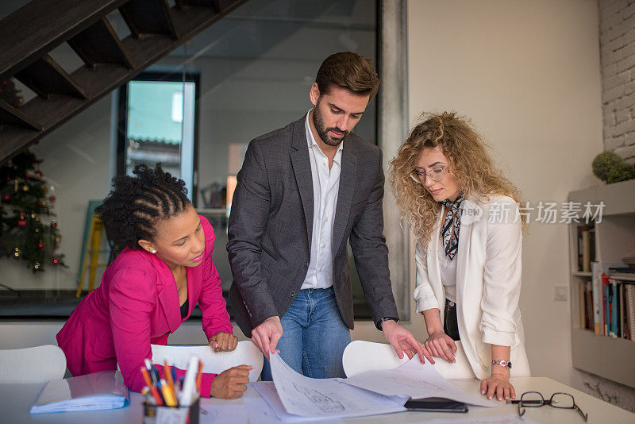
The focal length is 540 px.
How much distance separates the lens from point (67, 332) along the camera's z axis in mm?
1594

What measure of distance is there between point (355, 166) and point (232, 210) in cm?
45

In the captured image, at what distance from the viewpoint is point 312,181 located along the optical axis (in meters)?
1.79

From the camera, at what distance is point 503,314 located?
1.53 meters

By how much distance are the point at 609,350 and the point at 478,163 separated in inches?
75.2

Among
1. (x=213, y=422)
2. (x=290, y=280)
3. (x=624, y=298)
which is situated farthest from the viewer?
(x=624, y=298)

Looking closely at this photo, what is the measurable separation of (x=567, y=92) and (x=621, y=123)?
37 cm

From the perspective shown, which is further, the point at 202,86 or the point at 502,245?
the point at 202,86

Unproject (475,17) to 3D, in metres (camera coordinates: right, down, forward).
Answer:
(1.00, -1.22, 3.38)

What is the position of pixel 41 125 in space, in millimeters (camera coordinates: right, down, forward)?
(-1300, -406, 2533)

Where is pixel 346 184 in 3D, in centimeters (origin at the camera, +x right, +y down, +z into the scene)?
(10, -9, 183)

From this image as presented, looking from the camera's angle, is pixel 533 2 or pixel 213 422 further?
pixel 533 2

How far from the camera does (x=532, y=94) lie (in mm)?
3400

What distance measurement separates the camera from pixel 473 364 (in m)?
1.54

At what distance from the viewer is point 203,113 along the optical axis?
3641 mm

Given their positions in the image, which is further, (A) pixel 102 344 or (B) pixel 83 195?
(B) pixel 83 195

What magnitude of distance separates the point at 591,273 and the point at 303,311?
2161 mm

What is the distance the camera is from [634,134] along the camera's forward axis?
3160mm

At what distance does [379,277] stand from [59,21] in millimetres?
1614

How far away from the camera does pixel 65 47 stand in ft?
11.0

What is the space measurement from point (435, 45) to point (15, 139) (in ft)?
7.87

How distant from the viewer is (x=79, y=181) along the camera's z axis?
357 cm

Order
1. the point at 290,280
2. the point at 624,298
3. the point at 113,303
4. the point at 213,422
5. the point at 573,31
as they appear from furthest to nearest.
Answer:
1. the point at 573,31
2. the point at 624,298
3. the point at 290,280
4. the point at 113,303
5. the point at 213,422
